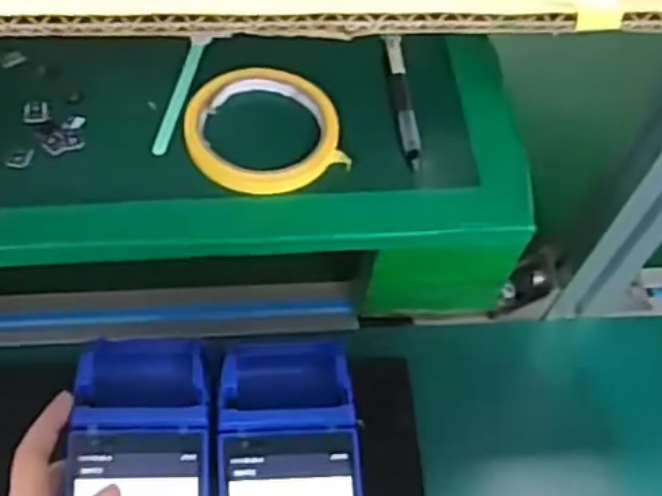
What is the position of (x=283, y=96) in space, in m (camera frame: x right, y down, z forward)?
(-0.032, -0.094, 0.505)

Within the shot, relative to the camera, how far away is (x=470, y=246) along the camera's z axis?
1.576 ft

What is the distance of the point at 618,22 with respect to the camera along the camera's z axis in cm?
17.9

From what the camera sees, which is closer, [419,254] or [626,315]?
[419,254]

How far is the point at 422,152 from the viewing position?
0.496m

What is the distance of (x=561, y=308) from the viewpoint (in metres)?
0.565

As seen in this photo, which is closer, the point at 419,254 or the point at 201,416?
the point at 201,416

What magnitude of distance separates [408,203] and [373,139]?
1.90 inches

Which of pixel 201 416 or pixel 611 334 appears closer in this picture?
pixel 201 416

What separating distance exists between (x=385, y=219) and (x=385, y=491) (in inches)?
6.51

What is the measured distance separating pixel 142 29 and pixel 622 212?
360mm

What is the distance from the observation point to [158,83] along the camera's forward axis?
0.509 m

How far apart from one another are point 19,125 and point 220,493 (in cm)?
26.1

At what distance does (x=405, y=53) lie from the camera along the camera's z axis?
536 millimetres

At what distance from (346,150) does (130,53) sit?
159 mm

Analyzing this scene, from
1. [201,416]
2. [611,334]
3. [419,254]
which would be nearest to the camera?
[201,416]

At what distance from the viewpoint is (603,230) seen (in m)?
0.478

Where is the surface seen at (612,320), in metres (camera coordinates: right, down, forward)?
(0.200, 0.054, 0.577)

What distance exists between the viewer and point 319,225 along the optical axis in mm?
482

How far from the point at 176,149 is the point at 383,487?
0.244 metres

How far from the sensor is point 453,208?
480 mm

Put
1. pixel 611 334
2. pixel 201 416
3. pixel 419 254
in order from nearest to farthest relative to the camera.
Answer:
pixel 201 416
pixel 419 254
pixel 611 334

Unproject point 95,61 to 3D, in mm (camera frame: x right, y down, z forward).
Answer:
(-155, -121, 514)
